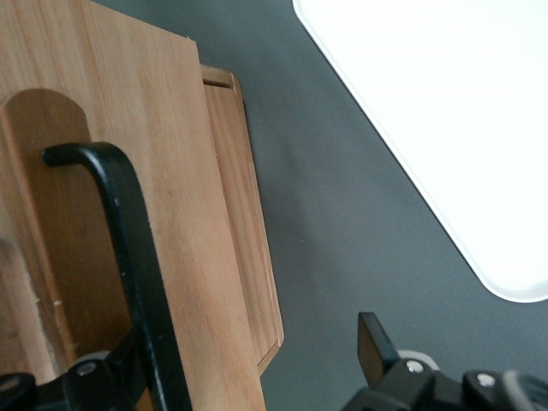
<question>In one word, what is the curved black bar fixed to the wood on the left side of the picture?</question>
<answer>Handle</answer>
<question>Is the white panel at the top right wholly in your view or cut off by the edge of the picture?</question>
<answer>It is cut off by the edge of the picture.</answer>
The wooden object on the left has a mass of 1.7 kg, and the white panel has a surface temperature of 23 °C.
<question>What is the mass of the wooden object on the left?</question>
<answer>1.7 kg</answer>
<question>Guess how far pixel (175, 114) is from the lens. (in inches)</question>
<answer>7.8</answer>
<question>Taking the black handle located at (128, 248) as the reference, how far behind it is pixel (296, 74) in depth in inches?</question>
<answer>9.8</answer>
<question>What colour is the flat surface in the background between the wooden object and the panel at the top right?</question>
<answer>Dark grey</answer>
